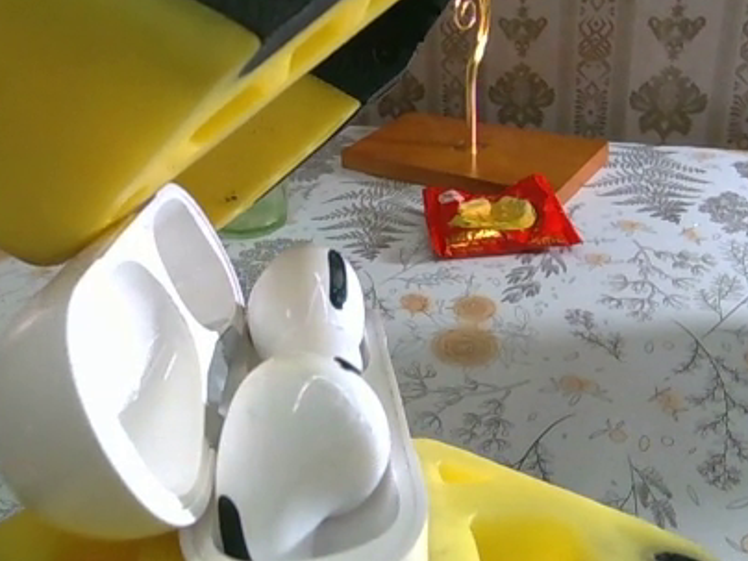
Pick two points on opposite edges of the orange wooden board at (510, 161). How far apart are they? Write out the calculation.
Physical span ≈ 21.3 cm
Edge pixels: (362, 140), (593, 173)
Span in pixels = √((593 − 362)² + (173 − 140)²) = 233 px
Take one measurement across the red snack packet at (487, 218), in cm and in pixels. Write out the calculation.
Physical span ≈ 10.2 cm
Edge pixels: (428, 226), (564, 209)
Span in pixels = √((564 − 428)² + (226 − 209)²) = 137 px
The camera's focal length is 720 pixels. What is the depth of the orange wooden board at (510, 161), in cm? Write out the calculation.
Distance from the camera = focal length × physical span ÷ span in pixels = 720 × 21.3 ÷ 233 = 65.8 cm
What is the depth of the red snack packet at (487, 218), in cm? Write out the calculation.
Distance from the camera = focal length × physical span ÷ span in pixels = 720 × 10.2 ÷ 137 = 53.6 cm
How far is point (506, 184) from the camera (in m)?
0.590
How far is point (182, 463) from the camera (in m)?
0.059
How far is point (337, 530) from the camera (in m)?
0.055
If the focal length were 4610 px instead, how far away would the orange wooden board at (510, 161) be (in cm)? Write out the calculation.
Distance from the camera = focal length × physical span ÷ span in pixels = 4610 × 21.3 ÷ 233 = 421.4 cm
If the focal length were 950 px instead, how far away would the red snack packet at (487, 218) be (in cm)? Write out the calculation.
Distance from the camera = focal length × physical span ÷ span in pixels = 950 × 10.2 ÷ 137 = 70.7 cm
